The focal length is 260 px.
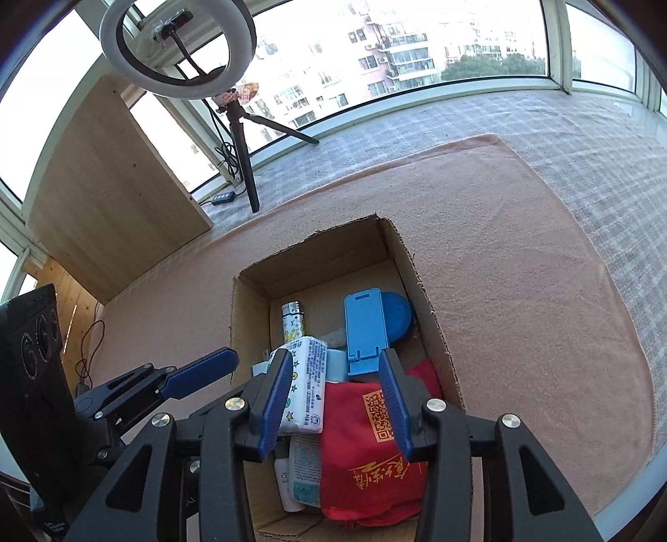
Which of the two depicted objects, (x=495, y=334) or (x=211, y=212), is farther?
(x=211, y=212)

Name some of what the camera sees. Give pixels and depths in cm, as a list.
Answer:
- red pouch [367,450]: 13.6 cm
- tissue pack [307,388]: 17.1 cm

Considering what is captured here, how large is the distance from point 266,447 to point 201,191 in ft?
2.041

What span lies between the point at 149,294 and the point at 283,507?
19.28 inches

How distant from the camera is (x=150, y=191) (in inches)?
14.49

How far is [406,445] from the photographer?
0.215 ft

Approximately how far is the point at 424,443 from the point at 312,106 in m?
0.570

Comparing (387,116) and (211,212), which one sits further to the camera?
(211,212)

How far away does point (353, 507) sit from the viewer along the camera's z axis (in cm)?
12.1

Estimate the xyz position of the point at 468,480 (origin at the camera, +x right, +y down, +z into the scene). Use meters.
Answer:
(0.033, 0.047, 0.043)

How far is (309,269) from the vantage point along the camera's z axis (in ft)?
0.879

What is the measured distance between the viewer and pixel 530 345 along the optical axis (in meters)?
0.177

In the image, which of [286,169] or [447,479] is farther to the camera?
[286,169]

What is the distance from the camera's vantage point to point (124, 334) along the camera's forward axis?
43.8 cm

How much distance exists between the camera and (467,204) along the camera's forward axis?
0.266 m

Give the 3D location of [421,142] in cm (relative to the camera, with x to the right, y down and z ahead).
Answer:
(14.1, -23.9, 35.1)

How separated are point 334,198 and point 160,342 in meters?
0.373

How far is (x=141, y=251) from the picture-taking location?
1.525 ft
